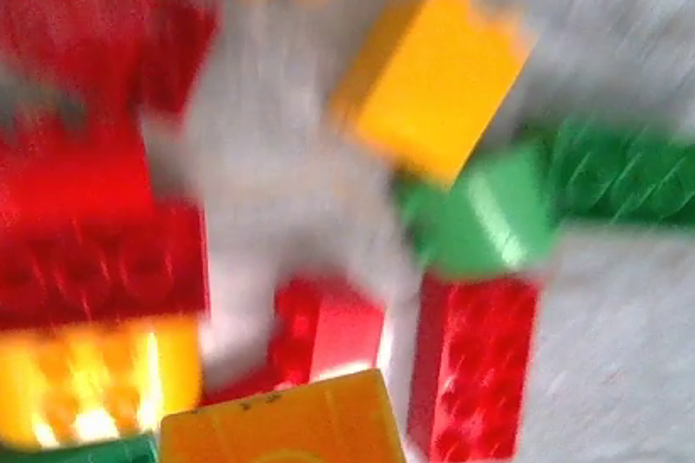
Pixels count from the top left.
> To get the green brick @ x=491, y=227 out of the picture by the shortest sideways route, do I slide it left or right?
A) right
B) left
A
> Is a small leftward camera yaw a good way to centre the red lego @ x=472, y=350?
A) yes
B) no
B
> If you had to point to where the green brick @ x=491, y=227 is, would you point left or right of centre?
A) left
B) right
B
